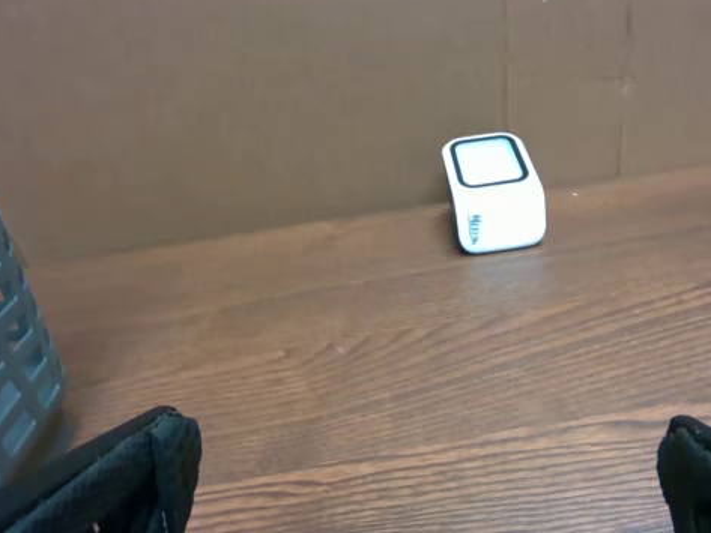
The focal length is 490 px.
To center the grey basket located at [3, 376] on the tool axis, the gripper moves 23.2 cm left and 10.1 cm down.
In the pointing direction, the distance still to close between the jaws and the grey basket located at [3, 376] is 14.1 cm.
